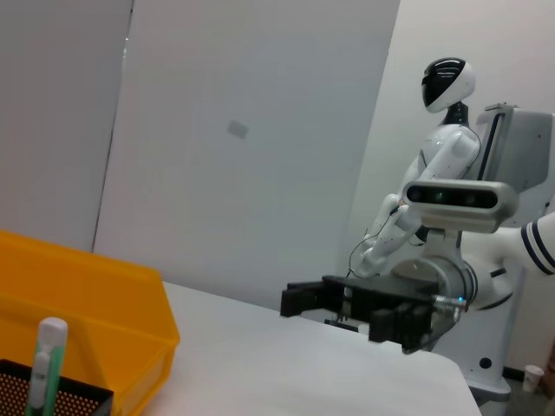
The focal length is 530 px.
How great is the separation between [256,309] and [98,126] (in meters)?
0.369

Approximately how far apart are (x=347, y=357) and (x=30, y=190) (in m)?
0.463

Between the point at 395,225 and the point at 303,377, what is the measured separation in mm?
1378

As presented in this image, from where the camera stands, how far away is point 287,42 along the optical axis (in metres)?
0.814

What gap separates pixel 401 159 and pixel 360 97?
6.261ft

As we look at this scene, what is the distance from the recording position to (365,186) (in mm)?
2678

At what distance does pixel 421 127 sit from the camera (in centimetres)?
262.7

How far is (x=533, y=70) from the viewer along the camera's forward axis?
8.454ft

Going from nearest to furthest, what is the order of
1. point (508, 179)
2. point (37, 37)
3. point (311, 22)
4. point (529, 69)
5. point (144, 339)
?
point (144, 339) < point (37, 37) < point (311, 22) < point (508, 179) < point (529, 69)

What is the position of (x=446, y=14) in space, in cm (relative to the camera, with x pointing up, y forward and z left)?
(94.8, 257.0, -83.9)

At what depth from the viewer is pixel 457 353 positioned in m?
2.026

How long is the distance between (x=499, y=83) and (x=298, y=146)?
6.951 ft

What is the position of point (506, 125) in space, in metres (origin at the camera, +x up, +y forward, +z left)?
(0.304, 1.894, -0.834)

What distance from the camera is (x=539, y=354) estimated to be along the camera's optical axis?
2.967 metres

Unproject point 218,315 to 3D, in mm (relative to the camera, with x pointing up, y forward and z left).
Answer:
(-151, 757, 76)

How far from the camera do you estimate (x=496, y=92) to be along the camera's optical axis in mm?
2594

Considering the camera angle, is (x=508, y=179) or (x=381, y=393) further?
(x=508, y=179)

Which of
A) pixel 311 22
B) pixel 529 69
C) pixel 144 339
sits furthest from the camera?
pixel 529 69

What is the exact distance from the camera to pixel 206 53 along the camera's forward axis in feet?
2.710

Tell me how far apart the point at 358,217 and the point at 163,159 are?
6.389 feet

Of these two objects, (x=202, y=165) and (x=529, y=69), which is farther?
(x=529, y=69)

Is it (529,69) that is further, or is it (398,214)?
(529,69)

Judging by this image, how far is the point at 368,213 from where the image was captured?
2.690 metres
